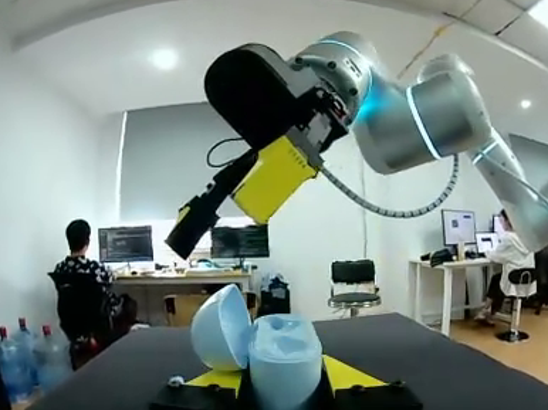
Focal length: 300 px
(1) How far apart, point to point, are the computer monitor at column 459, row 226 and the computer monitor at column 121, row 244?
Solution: Roughly 322.6 cm.
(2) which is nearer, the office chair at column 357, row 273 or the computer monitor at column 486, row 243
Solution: It's the office chair.
